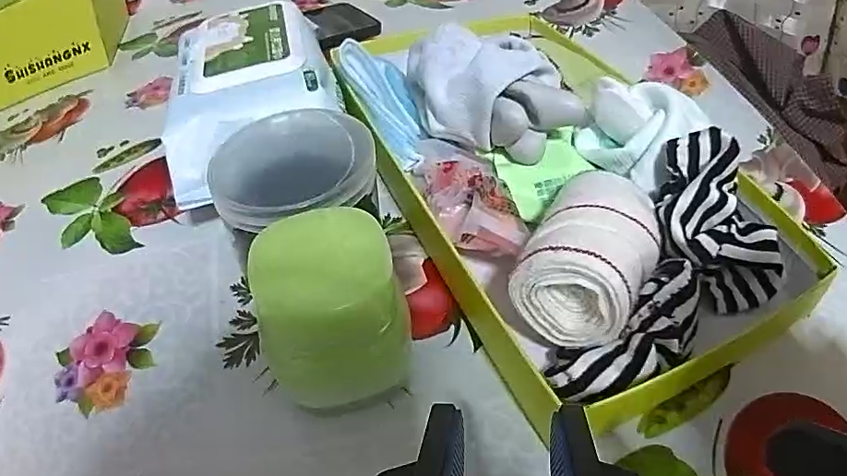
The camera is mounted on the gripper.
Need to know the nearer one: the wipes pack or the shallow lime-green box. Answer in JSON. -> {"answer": "shallow lime-green box"}
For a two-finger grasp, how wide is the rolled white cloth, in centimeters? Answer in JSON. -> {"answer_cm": 4.4}
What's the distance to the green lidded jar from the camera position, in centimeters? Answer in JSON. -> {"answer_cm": 16.5}
